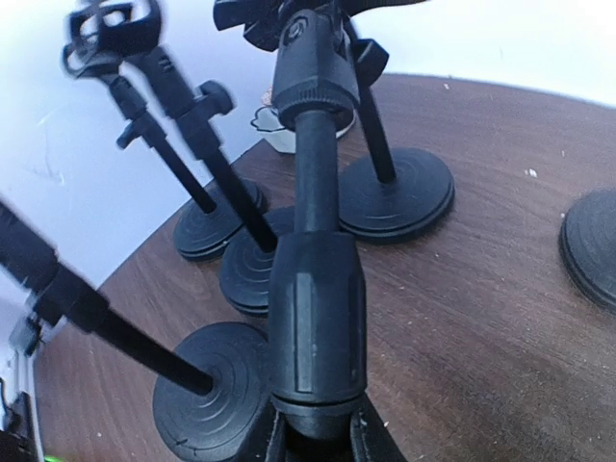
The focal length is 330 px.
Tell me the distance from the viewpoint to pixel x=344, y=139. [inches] About 15.2 inches.
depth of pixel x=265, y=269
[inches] About 9.9 inches.
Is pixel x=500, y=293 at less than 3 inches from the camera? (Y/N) N.
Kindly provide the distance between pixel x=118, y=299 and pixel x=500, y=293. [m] About 0.380 meters.
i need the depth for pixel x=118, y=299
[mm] About 330 millimeters.
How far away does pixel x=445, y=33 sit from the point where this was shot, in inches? About 15.6 inches.
